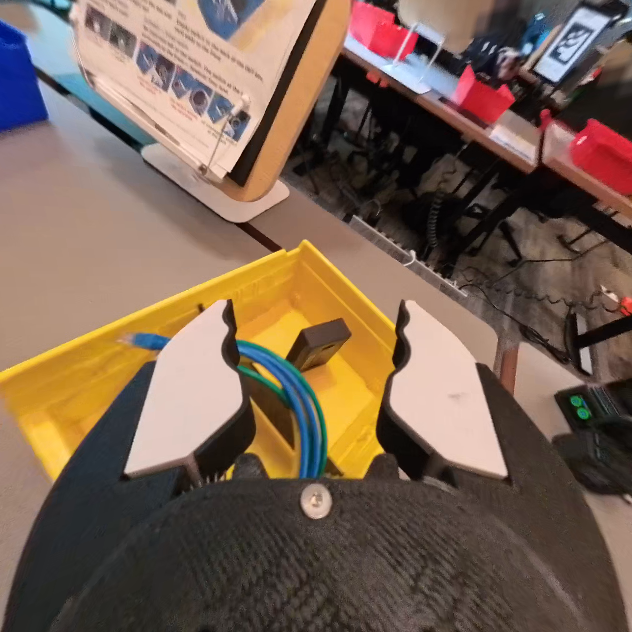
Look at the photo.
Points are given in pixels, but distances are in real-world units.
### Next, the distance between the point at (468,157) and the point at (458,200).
54.0 cm.

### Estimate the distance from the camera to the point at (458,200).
174.1 cm.

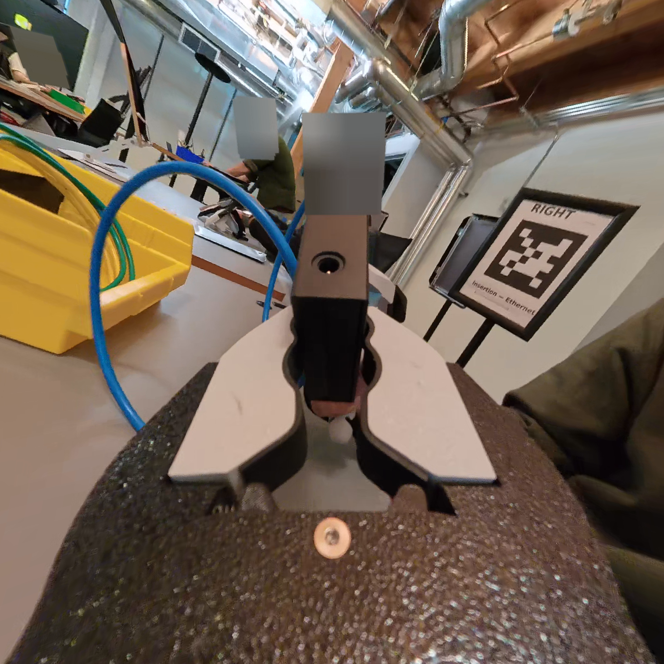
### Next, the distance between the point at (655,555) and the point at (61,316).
50.5 cm.

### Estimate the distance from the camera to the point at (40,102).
262.7 cm.

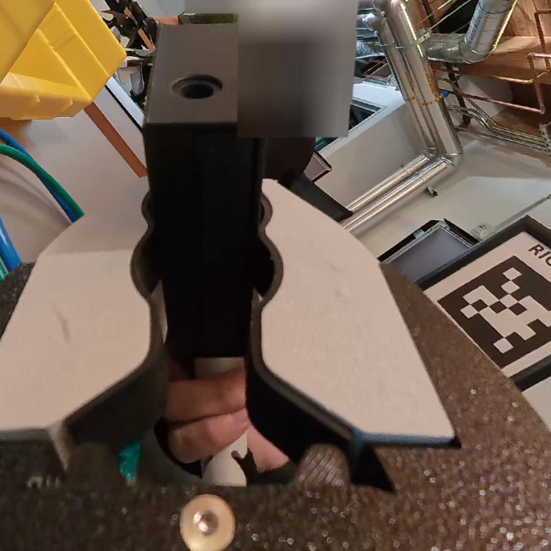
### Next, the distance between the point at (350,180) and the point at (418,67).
115.5 cm.

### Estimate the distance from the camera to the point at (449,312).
83.3 cm.

